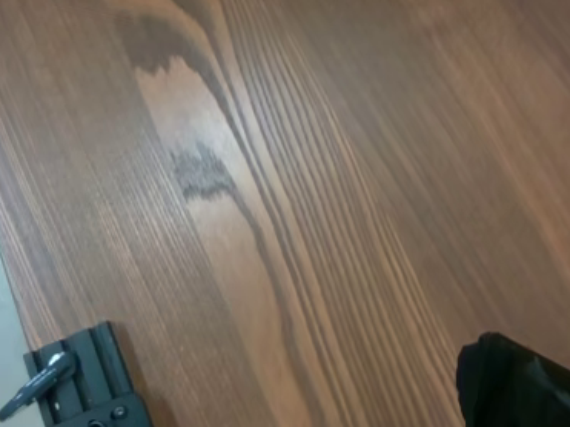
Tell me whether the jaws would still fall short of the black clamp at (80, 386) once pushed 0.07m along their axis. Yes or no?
Yes.
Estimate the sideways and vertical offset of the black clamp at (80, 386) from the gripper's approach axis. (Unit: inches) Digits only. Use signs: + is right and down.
(-4.1, 7.8)
